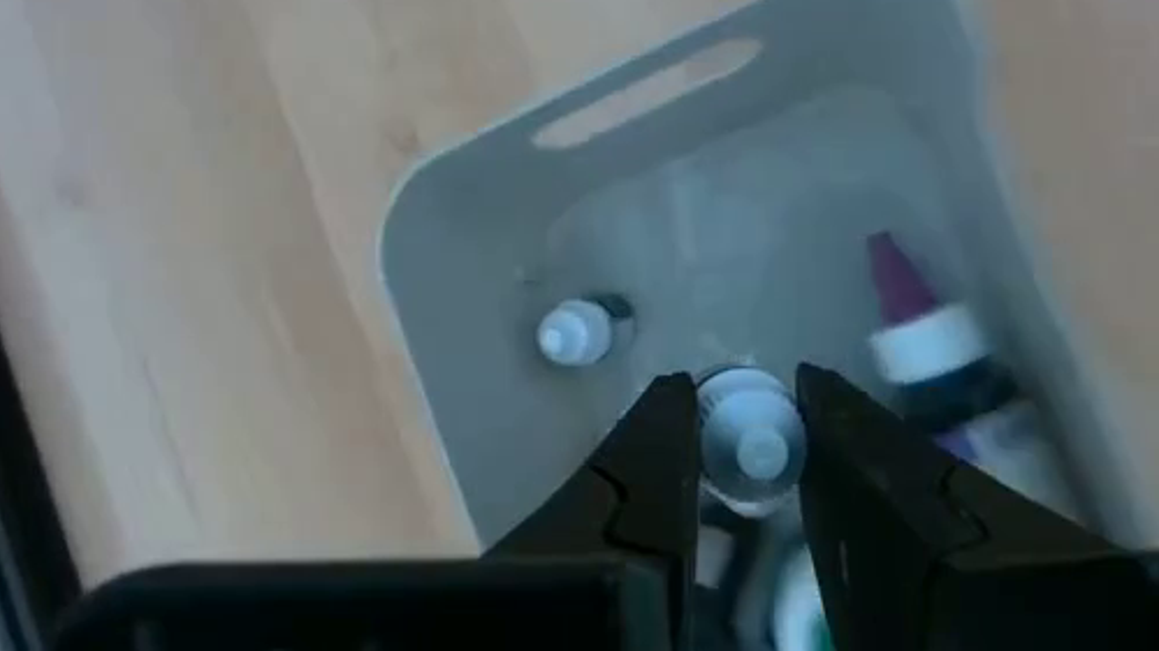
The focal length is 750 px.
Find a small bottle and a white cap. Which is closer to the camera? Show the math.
Small bottle: at (752, 436), depth ≈ 9.2 cm
White cap: at (573, 334), depth ≈ 20.0 cm
Depths: 9.2 < 20.0
Answer: small bottle
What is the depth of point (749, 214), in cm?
22.5
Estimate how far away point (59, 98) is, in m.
0.29
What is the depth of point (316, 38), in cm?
26.6
